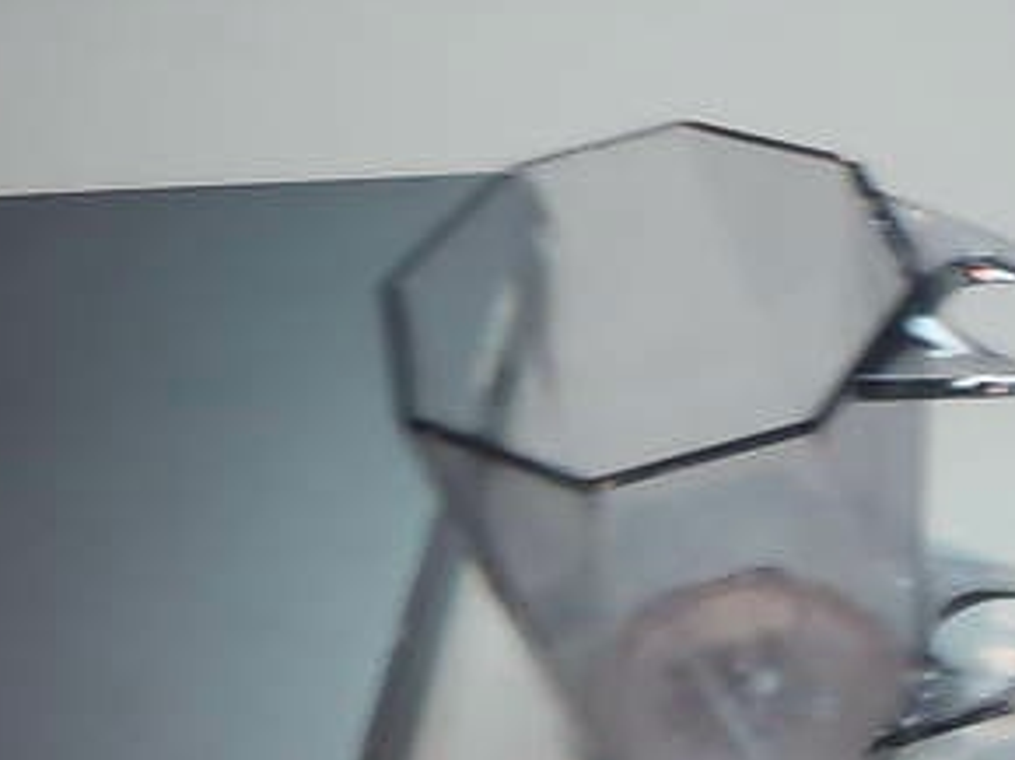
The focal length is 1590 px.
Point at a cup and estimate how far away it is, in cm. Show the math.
Position in the image: (677, 341)
Edge pixels: (622, 136), (954, 725)
Apparent span = √((954 - 622)² + (725 - 136)²) = 676 px
Actual span ≈ 12.3 cm
Depth = focal length · actual span / apparent span = 1590 · 12.3 / 676 = 28.9 cm
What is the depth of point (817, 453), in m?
0.212
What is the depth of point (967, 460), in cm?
33.3
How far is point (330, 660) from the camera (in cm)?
29.4
